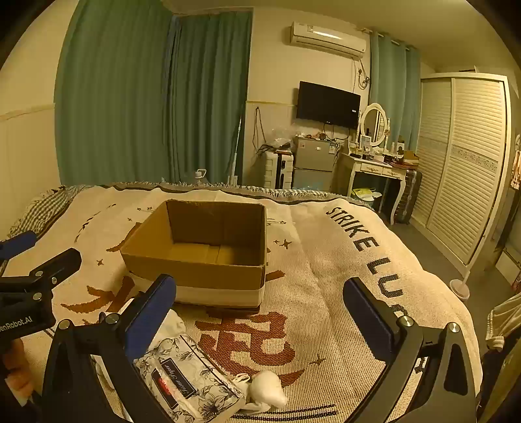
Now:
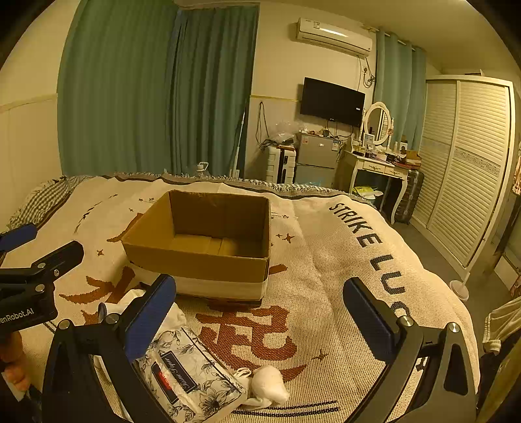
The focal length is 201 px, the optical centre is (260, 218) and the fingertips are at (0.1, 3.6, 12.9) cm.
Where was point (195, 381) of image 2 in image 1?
[194, 387]
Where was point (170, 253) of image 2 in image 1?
[168, 263]
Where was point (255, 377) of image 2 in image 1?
[254, 383]
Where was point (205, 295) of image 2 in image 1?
[203, 303]
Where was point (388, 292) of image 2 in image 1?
[385, 296]
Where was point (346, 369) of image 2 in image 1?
[344, 373]
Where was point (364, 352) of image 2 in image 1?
[362, 355]
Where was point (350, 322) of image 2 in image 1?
[348, 327]
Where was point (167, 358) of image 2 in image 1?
[167, 365]
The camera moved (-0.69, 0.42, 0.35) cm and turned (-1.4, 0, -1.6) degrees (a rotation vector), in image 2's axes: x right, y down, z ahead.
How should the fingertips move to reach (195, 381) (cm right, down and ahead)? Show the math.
In image 1: (194, 387)
Lens distortion: too large to triangulate
Depth by eye ≈ 13.5 cm
Right of the camera ≈ -6.1 cm
Down from the camera ≈ 15.5 cm
From the fingertips = (right, down, depth) - fingertips = (-6.1, 15.5, 13.5) - (0.1, 3.6, 12.9) = (-6.2, 11.9, 0.6) cm
Would the fingertips close on that exact spot? no
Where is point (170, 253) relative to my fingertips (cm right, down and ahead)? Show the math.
In image 1: (168, 263)
Lens distortion: small
Without the rotation = (168, 263) rotated by (1.4, 0, 1.6) degrees = (167, 255)
Disparity in x = 167 - 170 = -3 px, too small to triangulate
Depth by eye ≈ 23.9 cm
Right of the camera ≈ -11.6 cm
Down from the camera ≈ 4.6 cm
From the fingertips = (right, down, depth) - fingertips = (-11.6, 4.6, 23.9) - (0.1, 3.6, 12.9) = (-11.7, 1.0, 11.0) cm
Would the fingertips close on that exact spot? no
